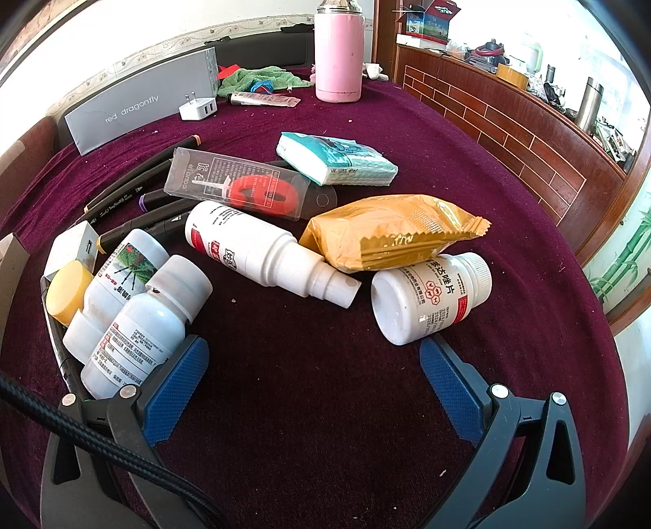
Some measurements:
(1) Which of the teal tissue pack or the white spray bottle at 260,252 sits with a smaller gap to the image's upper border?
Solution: The teal tissue pack
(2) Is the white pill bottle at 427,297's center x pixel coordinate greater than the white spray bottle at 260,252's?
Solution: Yes
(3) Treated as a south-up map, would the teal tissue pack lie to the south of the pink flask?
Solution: No
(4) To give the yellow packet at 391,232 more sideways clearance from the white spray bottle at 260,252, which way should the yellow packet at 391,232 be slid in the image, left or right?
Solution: Right
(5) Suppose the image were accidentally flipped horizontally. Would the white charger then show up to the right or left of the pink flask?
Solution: Right
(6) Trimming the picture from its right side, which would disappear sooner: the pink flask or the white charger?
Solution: The pink flask
